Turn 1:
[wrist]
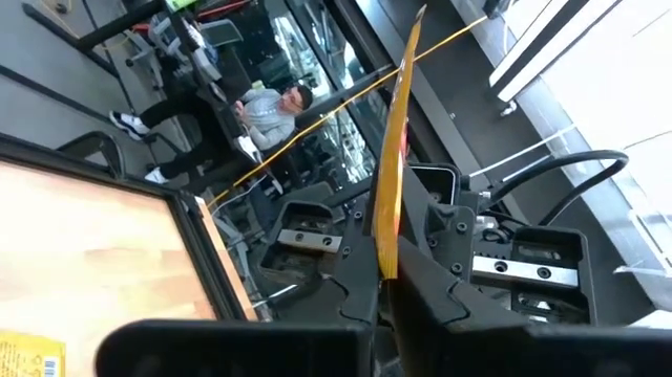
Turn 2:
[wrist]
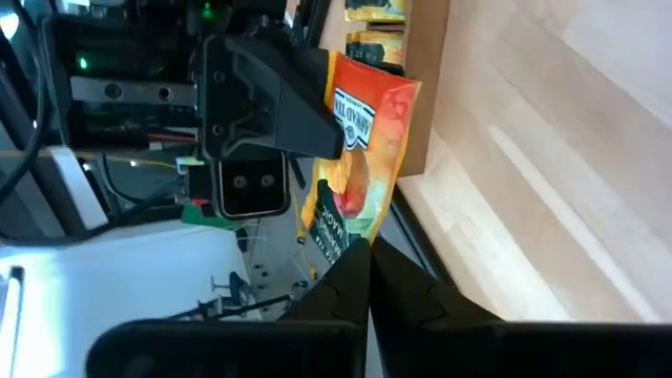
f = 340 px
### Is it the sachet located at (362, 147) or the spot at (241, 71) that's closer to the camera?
the sachet located at (362, 147)

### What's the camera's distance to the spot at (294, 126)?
approx. 0.14 m

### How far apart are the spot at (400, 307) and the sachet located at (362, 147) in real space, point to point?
approx. 0.07 m

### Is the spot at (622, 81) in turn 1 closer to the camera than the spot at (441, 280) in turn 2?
no

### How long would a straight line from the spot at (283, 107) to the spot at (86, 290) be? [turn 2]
approx. 4.36 m

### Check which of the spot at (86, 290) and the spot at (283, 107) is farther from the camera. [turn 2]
the spot at (86, 290)

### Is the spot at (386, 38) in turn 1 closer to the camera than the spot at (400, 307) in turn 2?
no

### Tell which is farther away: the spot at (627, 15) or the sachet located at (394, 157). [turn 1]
the spot at (627, 15)

